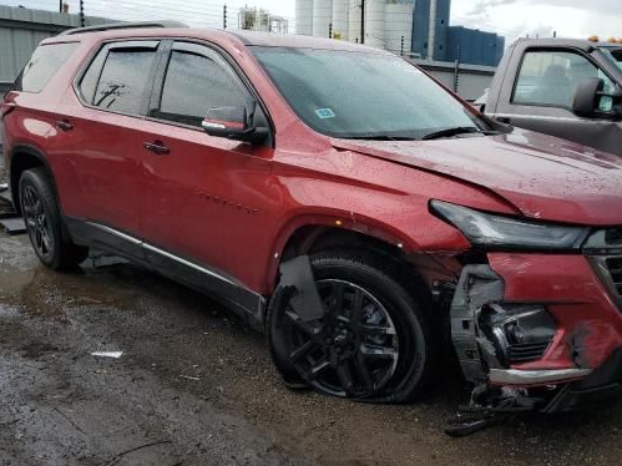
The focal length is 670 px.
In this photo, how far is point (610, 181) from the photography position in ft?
9.34

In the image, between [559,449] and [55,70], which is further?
[55,70]

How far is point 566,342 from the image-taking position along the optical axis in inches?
98.9

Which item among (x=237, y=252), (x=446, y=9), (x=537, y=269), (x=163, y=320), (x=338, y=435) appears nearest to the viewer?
(x=537, y=269)

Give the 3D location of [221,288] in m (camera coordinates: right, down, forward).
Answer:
(-0.49, 0.30, 3.70)

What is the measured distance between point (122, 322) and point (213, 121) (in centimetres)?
173

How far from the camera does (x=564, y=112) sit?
567cm

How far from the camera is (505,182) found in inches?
105

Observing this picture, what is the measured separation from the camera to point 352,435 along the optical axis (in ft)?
9.70

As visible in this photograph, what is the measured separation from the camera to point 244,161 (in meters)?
3.41

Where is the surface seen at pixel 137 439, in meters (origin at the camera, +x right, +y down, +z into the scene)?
(-0.75, 0.90, 2.94)

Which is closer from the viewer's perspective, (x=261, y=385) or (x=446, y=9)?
(x=261, y=385)

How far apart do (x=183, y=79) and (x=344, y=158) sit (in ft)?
4.61

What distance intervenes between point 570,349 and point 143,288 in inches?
135

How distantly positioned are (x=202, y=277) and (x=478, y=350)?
177 centimetres

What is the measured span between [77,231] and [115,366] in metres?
1.50

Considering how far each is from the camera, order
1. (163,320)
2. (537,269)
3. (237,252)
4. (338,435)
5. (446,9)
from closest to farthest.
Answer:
(537,269) < (338,435) < (237,252) < (163,320) < (446,9)

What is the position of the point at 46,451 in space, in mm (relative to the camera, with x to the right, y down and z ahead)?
(-1103, 915, 2848)

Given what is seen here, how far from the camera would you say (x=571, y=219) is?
99.1 inches

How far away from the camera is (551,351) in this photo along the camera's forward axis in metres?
2.51

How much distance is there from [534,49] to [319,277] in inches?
157

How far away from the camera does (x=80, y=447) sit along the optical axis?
287cm

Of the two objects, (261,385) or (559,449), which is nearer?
(559,449)
